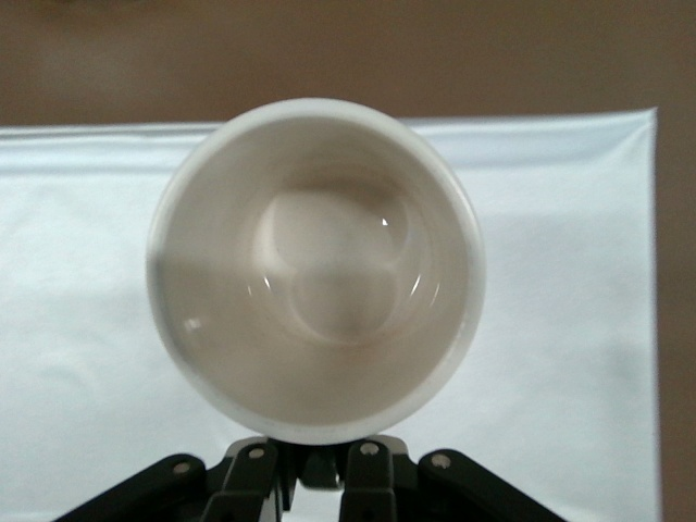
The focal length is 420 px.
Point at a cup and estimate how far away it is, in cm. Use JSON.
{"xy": [315, 250], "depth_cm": 19.2}
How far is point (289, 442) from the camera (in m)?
0.127
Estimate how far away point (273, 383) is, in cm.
14.8
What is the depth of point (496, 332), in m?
0.256
